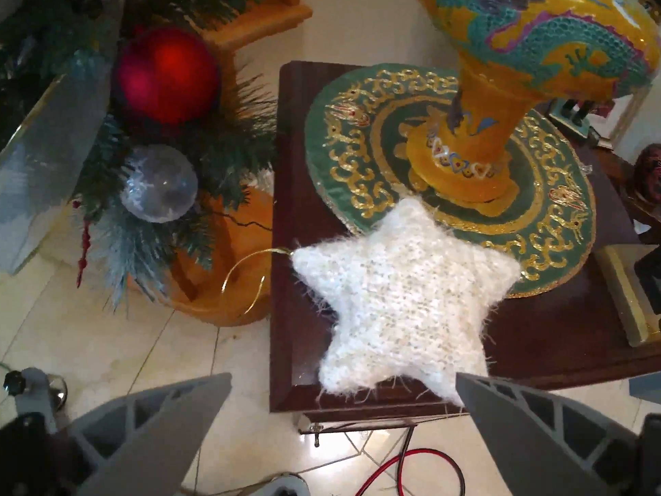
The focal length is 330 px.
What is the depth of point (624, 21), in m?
0.104
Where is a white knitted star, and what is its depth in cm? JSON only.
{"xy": [412, 292], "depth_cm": 15.5}
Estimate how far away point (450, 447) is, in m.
0.821
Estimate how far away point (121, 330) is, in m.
0.839
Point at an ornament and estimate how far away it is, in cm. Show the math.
Location: (160, 191)
Endpoints: (151, 222), (171, 147)
Size in pixels = √((171 - 151)² + (222 - 147)²) = 78 px
Real size ≈ 7.7 cm
Distance from the camera = focal length × real size / size in pixels = 330 × 7.7 / 78 = 32.6 cm
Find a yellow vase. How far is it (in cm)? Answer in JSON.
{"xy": [539, 27], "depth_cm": 11.4}
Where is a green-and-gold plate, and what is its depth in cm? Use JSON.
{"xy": [363, 114], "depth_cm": 27.1}
